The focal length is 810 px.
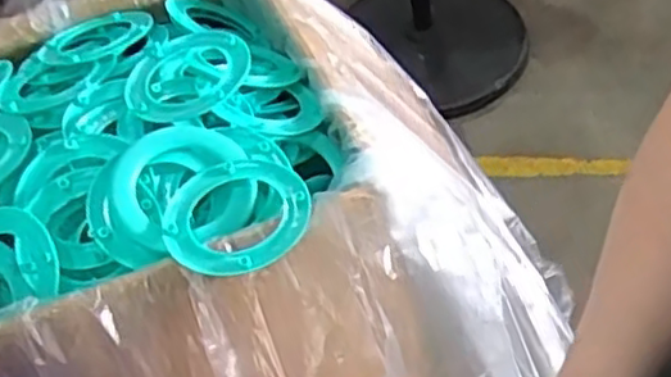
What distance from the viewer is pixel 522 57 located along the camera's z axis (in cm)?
165.3

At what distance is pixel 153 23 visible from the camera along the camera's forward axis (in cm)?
80.2

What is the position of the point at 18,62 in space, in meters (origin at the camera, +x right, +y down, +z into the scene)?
(-0.296, -0.118, 0.820)

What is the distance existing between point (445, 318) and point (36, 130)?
1.243 feet

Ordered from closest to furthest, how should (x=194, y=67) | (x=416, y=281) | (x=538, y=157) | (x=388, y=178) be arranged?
(x=416, y=281) < (x=388, y=178) < (x=194, y=67) < (x=538, y=157)

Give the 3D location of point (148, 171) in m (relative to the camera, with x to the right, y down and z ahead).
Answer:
(-0.141, -0.013, 0.648)

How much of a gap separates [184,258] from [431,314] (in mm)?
180

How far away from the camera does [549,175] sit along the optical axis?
4.589 feet

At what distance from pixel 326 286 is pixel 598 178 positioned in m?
0.941

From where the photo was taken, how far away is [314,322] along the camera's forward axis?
563mm

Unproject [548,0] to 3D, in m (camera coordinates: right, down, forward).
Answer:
(0.473, -0.416, 1.780)

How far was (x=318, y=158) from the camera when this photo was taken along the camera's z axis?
0.700 metres

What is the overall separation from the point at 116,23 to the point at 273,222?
1.119 ft

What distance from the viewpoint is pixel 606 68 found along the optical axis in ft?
5.315

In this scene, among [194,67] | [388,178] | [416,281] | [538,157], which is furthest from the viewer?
[538,157]

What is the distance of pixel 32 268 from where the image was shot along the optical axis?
2.057 feet

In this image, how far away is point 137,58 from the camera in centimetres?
75.5

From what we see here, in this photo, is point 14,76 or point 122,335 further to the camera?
point 14,76

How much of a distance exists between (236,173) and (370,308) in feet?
0.508

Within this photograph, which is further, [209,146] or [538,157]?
[538,157]

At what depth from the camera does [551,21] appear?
174.0 cm

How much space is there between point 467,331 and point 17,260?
34.0 cm
